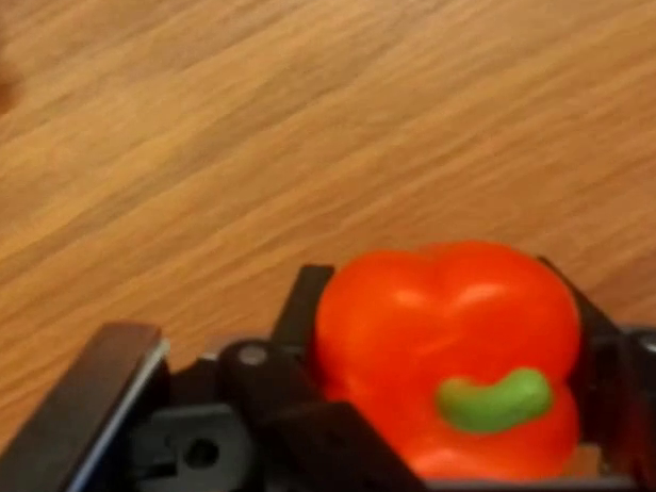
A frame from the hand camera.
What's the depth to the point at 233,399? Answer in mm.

About 119 millimetres.

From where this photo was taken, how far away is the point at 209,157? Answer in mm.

About 277 millimetres.

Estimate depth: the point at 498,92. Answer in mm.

About 272 millimetres.

